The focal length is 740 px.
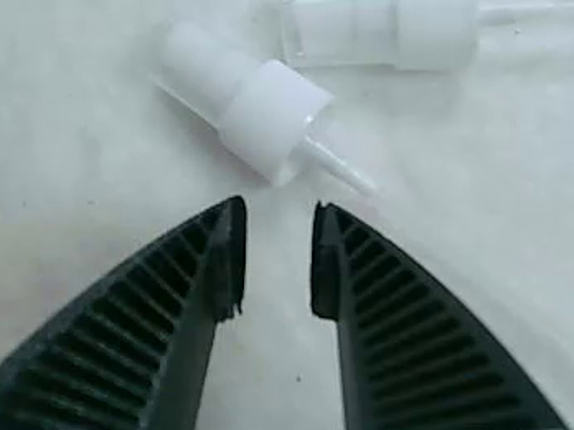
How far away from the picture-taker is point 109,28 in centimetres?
18.3

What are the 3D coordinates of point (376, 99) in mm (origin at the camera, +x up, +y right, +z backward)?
(27, 21, -172)

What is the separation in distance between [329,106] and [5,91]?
80mm

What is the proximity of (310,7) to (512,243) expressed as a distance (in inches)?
2.69

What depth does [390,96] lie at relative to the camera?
0.17 meters

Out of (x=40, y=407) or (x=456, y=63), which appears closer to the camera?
(x=40, y=407)

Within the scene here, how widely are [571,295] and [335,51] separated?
7.3cm

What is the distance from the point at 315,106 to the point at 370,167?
0.94 inches

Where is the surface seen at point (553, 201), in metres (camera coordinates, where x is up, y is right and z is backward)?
(0.003, 0.059, -0.164)

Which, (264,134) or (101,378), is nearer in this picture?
(101,378)

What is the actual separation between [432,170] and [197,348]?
0.249ft

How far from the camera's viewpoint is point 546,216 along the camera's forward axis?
0.16m

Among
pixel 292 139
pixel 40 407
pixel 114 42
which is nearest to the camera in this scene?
pixel 40 407

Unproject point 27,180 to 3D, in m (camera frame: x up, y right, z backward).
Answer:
(0.008, -0.062, -0.178)

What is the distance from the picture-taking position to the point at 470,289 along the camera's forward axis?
16.4cm

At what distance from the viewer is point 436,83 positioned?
6.75 inches

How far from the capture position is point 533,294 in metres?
0.16

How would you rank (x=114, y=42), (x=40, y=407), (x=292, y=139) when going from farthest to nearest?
(x=114, y=42), (x=292, y=139), (x=40, y=407)

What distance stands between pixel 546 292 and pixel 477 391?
0.242 ft

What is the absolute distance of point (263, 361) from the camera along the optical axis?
16.5cm

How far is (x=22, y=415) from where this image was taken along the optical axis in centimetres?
8.9

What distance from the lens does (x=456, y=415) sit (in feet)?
0.31

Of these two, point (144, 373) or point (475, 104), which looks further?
point (475, 104)
